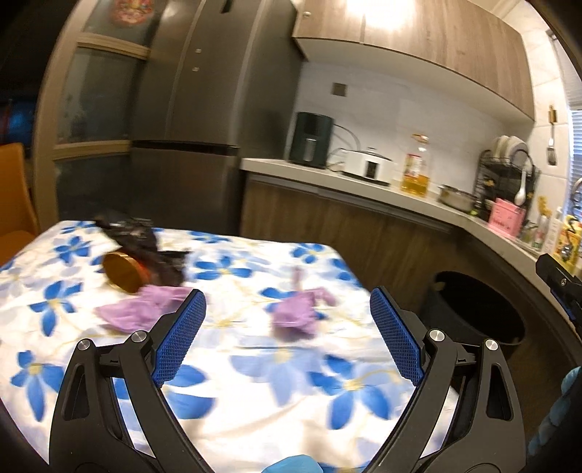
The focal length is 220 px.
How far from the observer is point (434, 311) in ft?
0.838

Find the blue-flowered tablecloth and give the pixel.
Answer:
(38, 379)

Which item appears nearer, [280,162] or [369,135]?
[280,162]

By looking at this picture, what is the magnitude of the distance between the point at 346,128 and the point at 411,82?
23.01 inches

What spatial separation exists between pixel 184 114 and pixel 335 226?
0.808 m

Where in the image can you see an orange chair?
(15,197)

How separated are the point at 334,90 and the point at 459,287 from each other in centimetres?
132.4

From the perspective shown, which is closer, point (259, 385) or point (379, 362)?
point (259, 385)

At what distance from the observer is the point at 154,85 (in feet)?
2.605

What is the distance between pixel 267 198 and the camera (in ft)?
3.069

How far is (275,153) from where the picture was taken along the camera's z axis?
121.8cm

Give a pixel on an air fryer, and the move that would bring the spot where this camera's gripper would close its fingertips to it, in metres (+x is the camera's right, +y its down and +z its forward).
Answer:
[313,140], offset (0.128, -0.502, 0.939)

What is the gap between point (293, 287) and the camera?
37.4 centimetres

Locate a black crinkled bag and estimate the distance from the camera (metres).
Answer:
(146, 247), 0.242 metres

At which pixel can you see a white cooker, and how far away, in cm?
[367, 166], 98.1 cm

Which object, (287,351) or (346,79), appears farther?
(346,79)

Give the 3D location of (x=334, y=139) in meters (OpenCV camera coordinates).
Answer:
(0.289, -0.571, 1.278)

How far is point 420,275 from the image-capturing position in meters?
0.826

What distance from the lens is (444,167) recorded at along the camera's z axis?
3.669 ft

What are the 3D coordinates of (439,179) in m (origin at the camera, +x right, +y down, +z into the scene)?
(0.963, -0.333, 1.151)

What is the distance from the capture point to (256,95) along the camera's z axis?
2.723 ft

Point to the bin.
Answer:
(477, 309)

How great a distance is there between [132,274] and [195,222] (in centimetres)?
72.8
